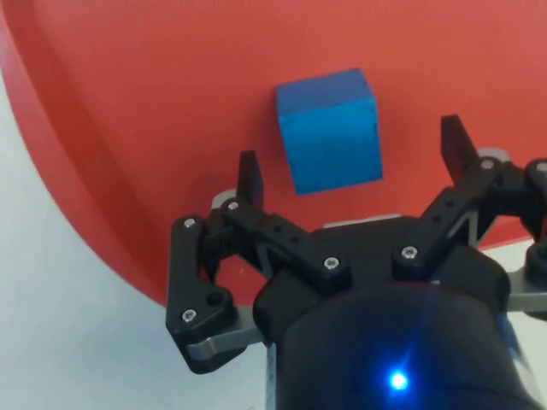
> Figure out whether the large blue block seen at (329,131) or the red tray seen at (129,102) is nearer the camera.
The large blue block
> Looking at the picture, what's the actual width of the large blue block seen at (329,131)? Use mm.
Approx. 48 mm
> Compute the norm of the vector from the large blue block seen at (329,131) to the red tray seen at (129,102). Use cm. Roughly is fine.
Approx. 13 cm
